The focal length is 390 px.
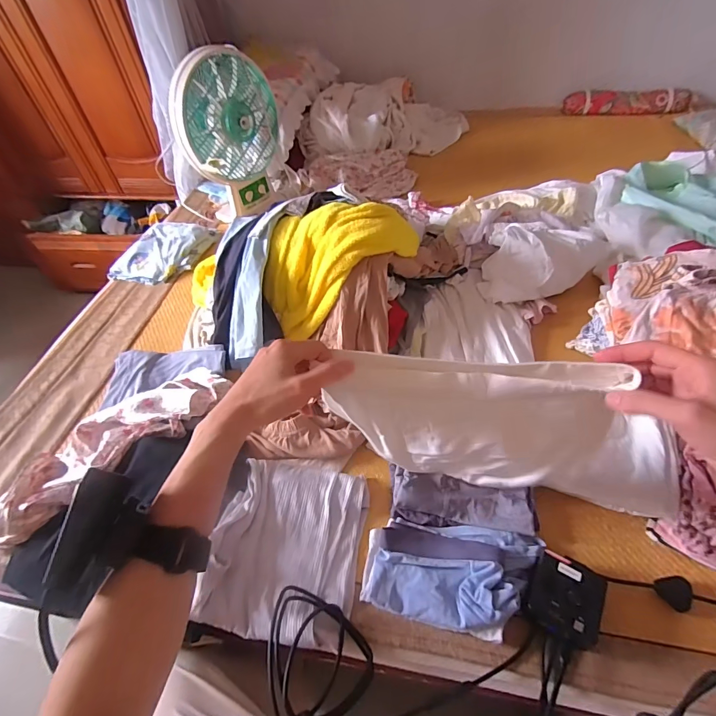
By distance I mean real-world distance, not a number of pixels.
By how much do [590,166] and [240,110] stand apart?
1.041m

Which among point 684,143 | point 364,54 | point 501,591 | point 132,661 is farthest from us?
point 364,54

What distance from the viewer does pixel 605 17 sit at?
4.471ft

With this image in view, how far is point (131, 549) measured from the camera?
0.828ft

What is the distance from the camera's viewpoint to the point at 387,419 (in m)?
0.422

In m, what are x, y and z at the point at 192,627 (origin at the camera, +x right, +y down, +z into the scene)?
(-0.201, 0.328, 0.472)

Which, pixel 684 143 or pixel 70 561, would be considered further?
pixel 684 143

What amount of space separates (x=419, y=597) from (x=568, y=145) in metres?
1.439

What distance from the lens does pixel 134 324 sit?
2.947 ft

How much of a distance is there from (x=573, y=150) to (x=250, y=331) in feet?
4.053

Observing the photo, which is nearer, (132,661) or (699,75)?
(132,661)

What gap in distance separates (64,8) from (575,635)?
1792 mm

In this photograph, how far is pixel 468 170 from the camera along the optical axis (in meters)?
1.275

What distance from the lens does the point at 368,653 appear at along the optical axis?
18.54 inches

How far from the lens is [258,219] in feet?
2.617

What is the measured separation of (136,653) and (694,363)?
42.4 centimetres

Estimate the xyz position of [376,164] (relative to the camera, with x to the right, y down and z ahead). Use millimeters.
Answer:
(59, -606, 1244)

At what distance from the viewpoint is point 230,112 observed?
38.53 inches

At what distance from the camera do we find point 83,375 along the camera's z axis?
2.637ft

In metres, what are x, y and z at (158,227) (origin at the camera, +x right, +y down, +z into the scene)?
(-0.571, -0.373, 1.127)

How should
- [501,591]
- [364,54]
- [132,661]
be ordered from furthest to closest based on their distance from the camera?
1. [364,54]
2. [501,591]
3. [132,661]

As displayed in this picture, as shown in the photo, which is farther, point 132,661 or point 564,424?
point 564,424

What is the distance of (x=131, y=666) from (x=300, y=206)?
2.485ft
